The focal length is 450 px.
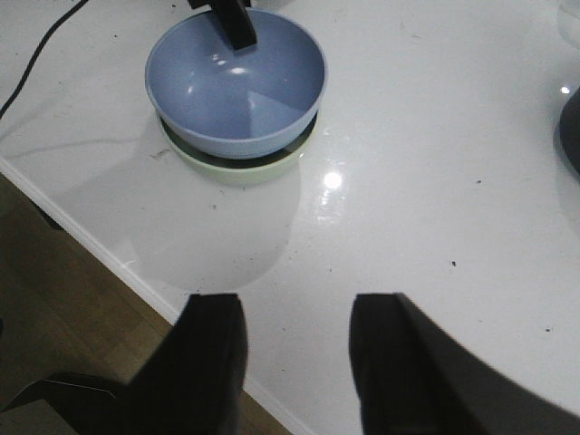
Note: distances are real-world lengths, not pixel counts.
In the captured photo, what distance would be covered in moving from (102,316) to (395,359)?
3.886ft

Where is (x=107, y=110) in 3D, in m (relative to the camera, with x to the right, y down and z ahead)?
(-0.173, -0.093, 0.432)

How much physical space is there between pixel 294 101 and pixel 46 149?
0.23 meters

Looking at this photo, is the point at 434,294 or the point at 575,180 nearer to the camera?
the point at 434,294

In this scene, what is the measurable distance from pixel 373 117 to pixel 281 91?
4.24 inches

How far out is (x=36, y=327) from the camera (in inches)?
43.99

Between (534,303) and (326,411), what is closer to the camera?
(326,411)

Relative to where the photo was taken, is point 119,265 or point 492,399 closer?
point 492,399

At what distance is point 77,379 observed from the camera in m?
1.07

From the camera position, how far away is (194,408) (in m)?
0.07

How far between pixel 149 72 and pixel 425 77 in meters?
0.29

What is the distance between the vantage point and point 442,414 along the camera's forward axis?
75mm

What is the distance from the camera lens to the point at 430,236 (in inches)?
15.25

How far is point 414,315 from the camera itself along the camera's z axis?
0.10 metres

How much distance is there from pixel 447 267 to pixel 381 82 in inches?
8.22

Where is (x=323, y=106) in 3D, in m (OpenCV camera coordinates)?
(0.036, -0.102, 0.451)

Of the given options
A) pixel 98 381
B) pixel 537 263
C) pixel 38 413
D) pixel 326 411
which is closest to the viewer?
pixel 326 411

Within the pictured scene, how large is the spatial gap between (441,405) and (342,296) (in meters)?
0.28

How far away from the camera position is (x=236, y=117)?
0.40 m

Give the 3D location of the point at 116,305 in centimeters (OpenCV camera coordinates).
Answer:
(-43.8, 25.4, 115.4)

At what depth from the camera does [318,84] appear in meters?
0.35

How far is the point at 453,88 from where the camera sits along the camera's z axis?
474mm

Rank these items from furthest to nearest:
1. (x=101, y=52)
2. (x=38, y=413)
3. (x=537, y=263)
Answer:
(x=38, y=413) > (x=101, y=52) > (x=537, y=263)
